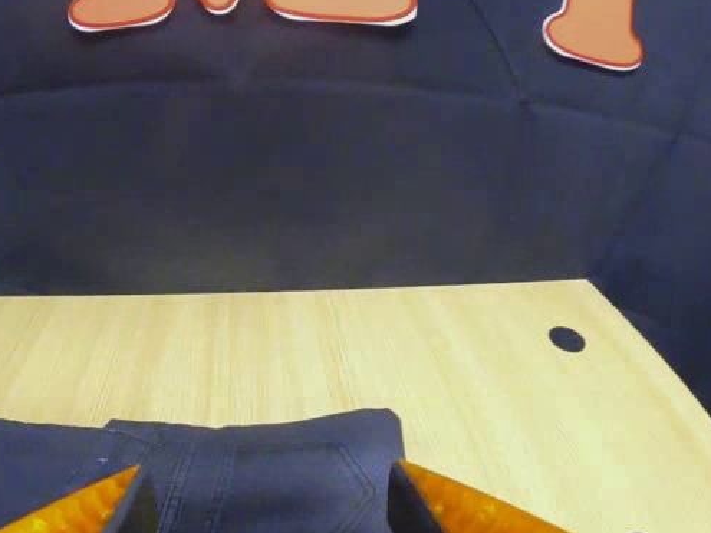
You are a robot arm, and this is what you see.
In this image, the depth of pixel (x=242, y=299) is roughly 61.7cm.
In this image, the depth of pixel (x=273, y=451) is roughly 34.3cm.
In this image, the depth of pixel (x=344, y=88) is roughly 46.9cm.
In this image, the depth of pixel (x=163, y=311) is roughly 57.6cm.
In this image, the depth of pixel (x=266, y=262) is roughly 61.1cm.
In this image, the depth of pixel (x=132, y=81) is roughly 42.5cm.
